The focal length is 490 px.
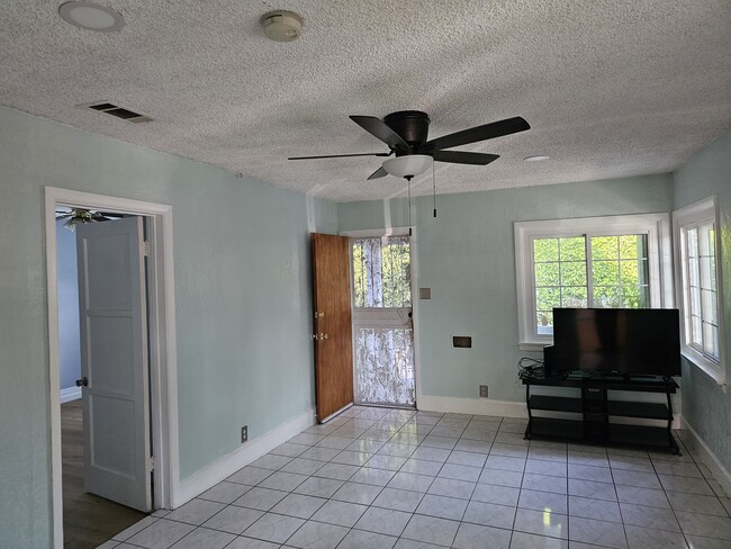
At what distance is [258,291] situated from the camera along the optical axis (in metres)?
4.30

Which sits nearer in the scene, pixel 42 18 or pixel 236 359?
pixel 42 18

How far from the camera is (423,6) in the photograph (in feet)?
5.19

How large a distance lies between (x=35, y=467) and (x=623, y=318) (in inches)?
174

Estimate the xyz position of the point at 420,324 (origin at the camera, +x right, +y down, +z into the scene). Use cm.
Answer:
(61, 56, 548)

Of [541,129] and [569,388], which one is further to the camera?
[569,388]

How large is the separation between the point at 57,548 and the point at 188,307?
1564 mm

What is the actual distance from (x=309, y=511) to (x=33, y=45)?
2921 millimetres

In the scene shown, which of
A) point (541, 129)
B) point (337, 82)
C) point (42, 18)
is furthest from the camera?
point (541, 129)

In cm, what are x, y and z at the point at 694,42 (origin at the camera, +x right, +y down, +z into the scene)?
(128, -90, 190)

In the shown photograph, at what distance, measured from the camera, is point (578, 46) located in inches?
75.4

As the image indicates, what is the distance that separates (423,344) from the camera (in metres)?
5.46

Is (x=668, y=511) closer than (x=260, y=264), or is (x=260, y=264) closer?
(x=668, y=511)

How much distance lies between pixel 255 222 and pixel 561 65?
2882mm

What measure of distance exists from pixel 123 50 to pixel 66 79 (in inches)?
17.5

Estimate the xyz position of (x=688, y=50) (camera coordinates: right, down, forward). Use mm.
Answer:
(1303, -904, 1972)

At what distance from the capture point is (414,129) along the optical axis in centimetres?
264

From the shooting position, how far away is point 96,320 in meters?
3.57

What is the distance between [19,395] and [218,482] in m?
1.76

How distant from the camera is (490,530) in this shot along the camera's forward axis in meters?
2.92

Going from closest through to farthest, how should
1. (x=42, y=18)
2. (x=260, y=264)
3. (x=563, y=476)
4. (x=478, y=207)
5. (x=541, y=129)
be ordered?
1. (x=42, y=18)
2. (x=541, y=129)
3. (x=563, y=476)
4. (x=260, y=264)
5. (x=478, y=207)

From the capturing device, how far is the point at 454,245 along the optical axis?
533cm

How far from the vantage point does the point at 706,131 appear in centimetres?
315
